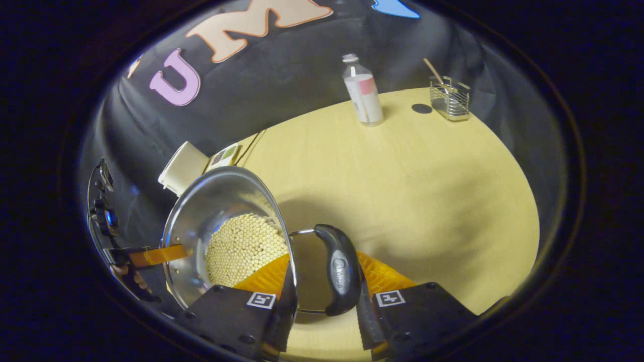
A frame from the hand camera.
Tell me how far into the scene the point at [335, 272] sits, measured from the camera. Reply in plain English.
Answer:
The depth of the point at [335, 272] is 9.5 centimeters.
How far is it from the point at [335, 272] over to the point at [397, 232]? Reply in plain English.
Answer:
The segment joining the point at [335, 272] and the point at [397, 232] has a length of 14.2 centimeters.
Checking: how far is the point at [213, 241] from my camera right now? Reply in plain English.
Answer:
In this image, the depth of the point at [213, 241] is roughly 21.9 centimeters.
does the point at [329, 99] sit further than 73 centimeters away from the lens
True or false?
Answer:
false
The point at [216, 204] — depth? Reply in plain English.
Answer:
The z-distance from the camera to the point at [216, 204] is 21.9 centimeters.
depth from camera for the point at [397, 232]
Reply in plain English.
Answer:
The estimated depth of the point at [397, 232] from the camera is 19.9 centimeters.
